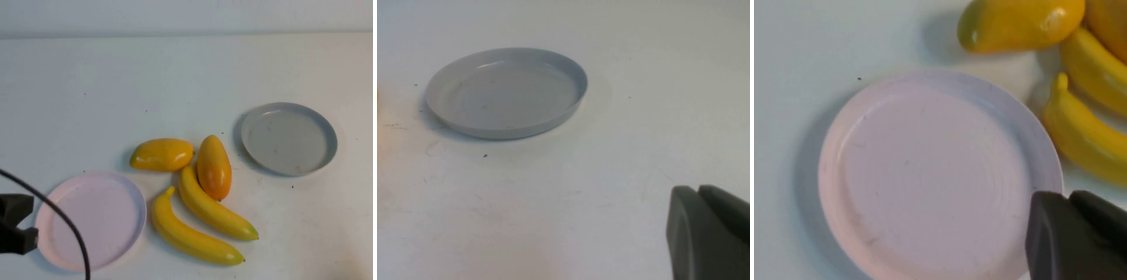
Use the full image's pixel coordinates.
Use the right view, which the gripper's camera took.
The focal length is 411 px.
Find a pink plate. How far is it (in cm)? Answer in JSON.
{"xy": [937, 178], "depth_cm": 32.2}
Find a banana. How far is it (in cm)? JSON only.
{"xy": [1083, 137], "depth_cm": 32.4}
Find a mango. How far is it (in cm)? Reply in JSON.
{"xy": [1021, 14], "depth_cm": 34.1}
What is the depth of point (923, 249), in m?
0.299
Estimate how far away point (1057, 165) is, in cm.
32.7
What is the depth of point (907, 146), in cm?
33.0
